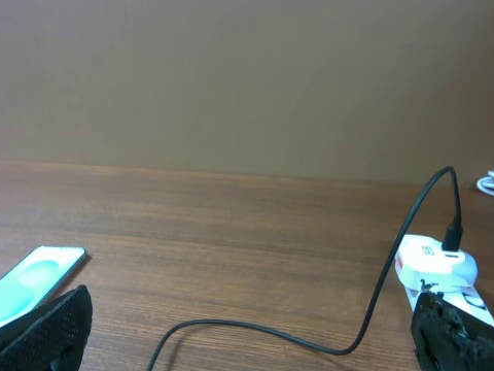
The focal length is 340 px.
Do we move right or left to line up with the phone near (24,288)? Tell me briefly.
Left, no doubt.
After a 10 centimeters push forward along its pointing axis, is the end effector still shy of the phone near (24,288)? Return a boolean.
true
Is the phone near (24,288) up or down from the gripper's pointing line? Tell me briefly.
It's down in the gripper's frame.
